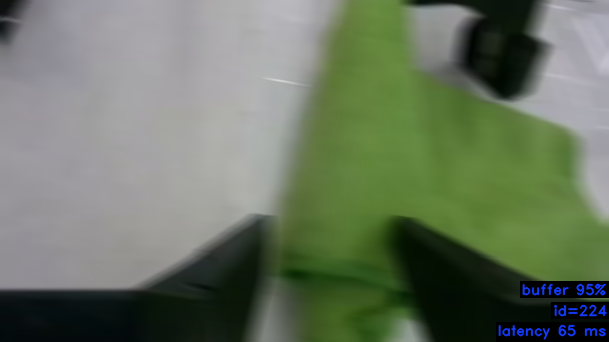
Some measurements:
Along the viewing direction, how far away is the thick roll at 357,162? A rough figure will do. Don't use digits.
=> twelve centimetres
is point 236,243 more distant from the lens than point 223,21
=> no
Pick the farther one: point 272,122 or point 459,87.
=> point 459,87
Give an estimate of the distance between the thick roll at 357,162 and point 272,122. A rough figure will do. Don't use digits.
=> seven centimetres
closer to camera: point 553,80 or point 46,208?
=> point 46,208
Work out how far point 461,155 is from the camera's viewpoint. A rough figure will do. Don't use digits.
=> eighteen centimetres
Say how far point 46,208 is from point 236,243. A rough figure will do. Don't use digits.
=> ten centimetres
